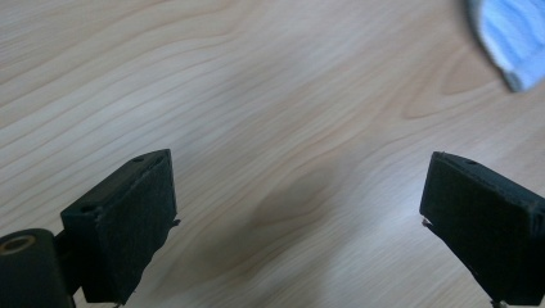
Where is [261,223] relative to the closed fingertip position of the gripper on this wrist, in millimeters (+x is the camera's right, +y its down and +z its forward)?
(-15, 28, 28)

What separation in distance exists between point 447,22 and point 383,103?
2.71 inches

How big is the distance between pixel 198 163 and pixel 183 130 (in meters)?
0.020

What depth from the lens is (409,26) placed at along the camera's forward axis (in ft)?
0.547

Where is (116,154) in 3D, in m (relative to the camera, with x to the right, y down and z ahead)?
(-0.081, 0.000, 0.143)

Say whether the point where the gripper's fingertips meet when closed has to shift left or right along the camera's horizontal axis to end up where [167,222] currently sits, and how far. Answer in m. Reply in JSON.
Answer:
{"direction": "left", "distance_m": 0.043}

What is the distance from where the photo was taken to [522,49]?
0.168 metres

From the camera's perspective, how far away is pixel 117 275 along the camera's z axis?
6.5 centimetres

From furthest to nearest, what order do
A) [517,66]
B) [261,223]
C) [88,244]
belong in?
[517,66]
[261,223]
[88,244]

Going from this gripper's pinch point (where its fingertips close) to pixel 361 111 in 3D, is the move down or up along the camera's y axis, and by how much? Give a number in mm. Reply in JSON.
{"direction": "up", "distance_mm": 32}

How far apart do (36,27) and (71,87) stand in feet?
0.135

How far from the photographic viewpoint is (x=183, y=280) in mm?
134

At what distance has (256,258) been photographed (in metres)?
0.138

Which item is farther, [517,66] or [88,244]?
[517,66]

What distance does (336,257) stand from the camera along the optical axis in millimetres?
141

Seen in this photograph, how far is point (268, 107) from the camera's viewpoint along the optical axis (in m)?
0.153

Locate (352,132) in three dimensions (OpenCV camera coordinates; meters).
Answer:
(0.044, -0.012, 0.153)

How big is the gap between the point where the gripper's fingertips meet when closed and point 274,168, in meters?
0.034

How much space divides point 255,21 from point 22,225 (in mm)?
160

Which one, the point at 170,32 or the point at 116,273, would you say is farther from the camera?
the point at 170,32

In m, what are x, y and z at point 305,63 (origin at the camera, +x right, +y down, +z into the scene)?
(0.019, -0.052, 0.159)

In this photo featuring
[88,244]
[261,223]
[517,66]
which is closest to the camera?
[88,244]

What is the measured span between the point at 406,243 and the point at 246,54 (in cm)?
13.4

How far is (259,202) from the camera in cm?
14.3

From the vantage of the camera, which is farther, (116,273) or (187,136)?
(187,136)

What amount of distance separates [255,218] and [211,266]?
0.031 metres

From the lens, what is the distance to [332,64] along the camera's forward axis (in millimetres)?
159
